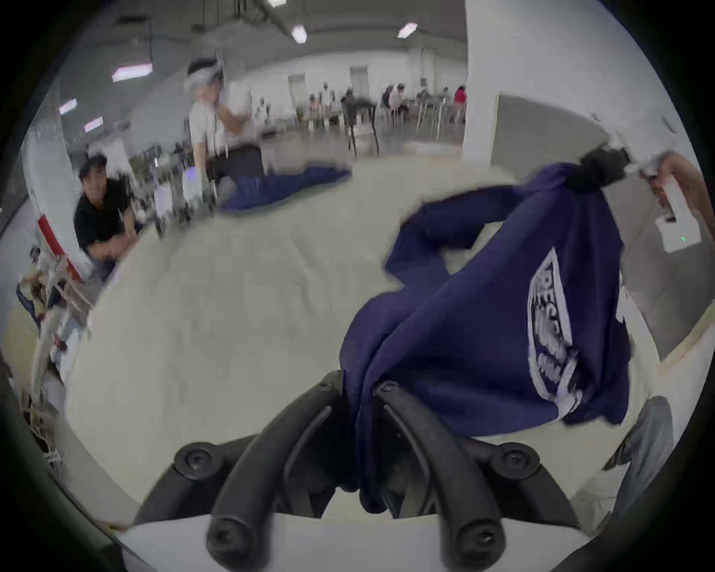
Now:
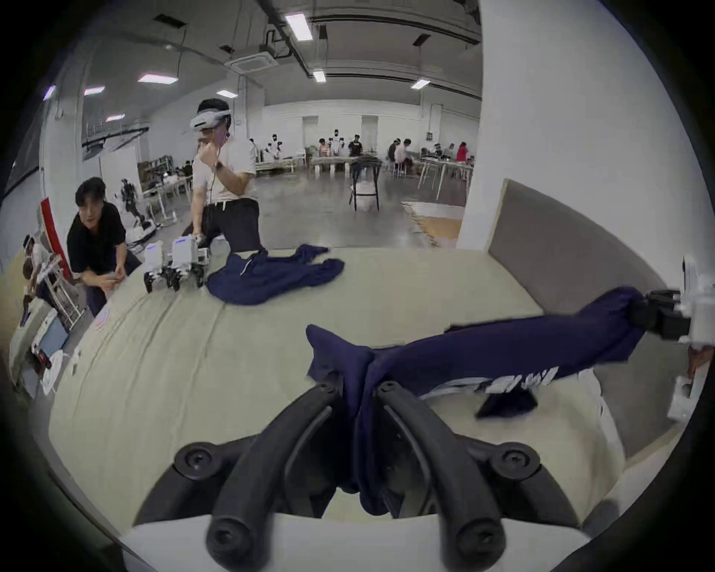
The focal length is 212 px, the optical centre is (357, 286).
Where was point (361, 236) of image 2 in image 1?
hidden
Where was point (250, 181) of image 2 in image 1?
[248, 122]
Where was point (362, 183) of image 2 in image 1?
[359, 126]
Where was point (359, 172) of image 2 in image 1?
[355, 116]
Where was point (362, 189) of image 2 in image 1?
[360, 131]
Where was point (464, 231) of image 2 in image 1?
[468, 150]
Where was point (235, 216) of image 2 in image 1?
[238, 158]
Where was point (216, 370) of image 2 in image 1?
[236, 260]
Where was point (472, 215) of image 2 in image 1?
[473, 133]
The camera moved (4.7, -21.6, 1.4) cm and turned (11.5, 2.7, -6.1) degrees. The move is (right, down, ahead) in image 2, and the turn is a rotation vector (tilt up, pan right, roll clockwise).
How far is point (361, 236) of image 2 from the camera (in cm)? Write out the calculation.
Same point in image 1: hidden, so can't triangulate
Depth ≈ 239.1 cm
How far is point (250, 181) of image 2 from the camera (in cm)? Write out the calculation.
Same point in image 1: (248, 122)
Lens distortion: too large to triangulate
Depth ≈ 100.8 cm
